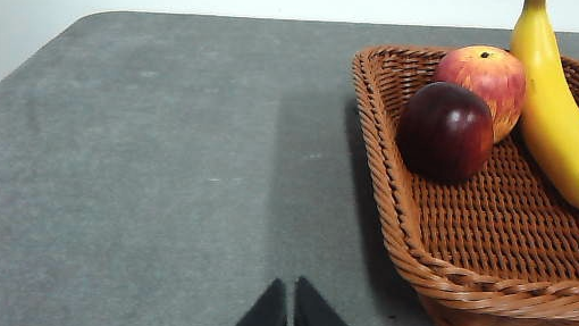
<question>Does a 30 mm opening suffice to grasp the dark red-purple fruit located at (445,135) across its width? Write 1 for yes and 0 for no.</question>
<answer>0</answer>
<question>From where the camera stands, is the red apple located at (485,69) or the wicker basket located at (508,266) closer?</question>
<answer>wicker basket</answer>
<question>Guess how far the dark red-purple fruit located at (445,135) is from the lens. (in mm) Just the number.</question>
<answer>328</answer>
<question>Say the depth of the banana located at (567,147). (in mm) Just the number.</question>
<answer>338</answer>
